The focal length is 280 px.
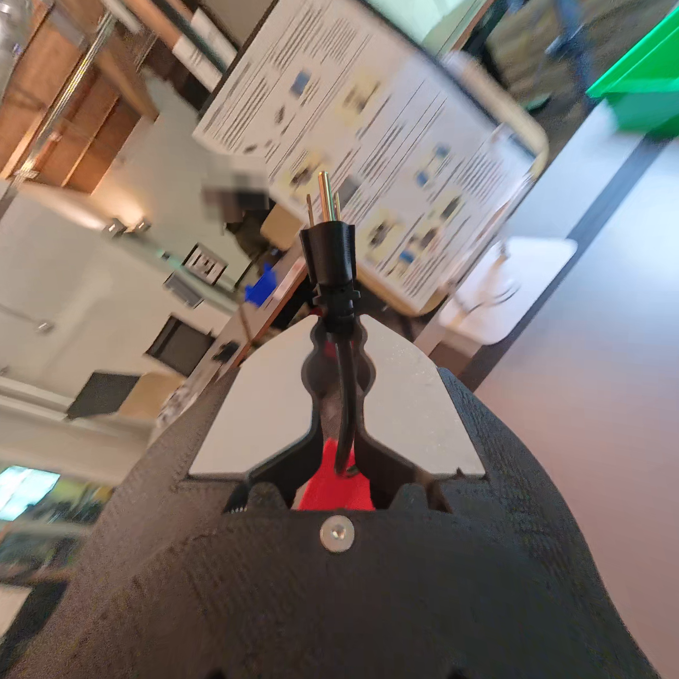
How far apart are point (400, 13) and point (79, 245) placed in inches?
205.63

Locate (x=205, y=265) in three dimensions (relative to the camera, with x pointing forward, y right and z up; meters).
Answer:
(2.600, -1.219, 0.676)

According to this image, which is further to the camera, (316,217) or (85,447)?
(85,447)

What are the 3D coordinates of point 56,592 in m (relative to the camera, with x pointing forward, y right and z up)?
(2.127, -2.114, -1.889)

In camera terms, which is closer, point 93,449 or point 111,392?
point 111,392

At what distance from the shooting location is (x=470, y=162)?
0.439 metres

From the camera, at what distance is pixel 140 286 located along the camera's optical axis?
12.810ft

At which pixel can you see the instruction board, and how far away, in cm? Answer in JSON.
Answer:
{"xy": [371, 147], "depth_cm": 42.5}

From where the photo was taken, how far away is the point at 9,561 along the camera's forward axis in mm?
2386

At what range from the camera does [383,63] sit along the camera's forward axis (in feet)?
1.357

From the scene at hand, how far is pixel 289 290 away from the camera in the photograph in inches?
63.25

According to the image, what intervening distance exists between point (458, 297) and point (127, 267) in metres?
4.544

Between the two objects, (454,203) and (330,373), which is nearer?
(454,203)

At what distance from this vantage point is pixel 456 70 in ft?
1.376

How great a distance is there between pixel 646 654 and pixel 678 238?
0.490m

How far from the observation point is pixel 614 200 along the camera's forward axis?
491 mm

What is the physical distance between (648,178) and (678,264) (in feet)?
0.632

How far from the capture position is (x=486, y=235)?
0.437 m

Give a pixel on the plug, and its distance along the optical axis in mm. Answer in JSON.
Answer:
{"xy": [328, 257], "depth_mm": 121}
